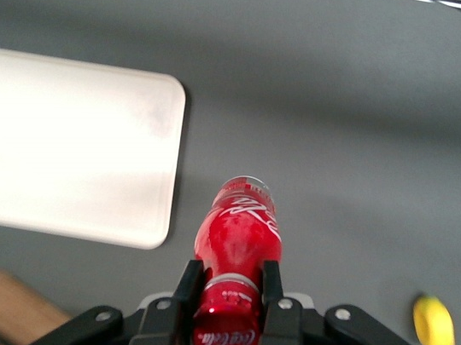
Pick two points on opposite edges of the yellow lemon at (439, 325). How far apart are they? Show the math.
True size ≈ 5.8 cm
Opposite edges: (415, 329), (453, 323)
Size in pixels = √((453 - 415)² + (329 - 323)²) = 38 px
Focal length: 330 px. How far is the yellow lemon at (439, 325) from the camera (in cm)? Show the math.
Depth = focal length · true size / size in pixels = 330 · 5.8 / 38 = 50.4 cm
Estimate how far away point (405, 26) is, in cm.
48.4
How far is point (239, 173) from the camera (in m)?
0.511
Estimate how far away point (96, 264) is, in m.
0.532
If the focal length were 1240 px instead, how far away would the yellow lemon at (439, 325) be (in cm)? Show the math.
Depth = focal length · true size / size in pixels = 1240 · 5.8 / 38 = 189.3 cm
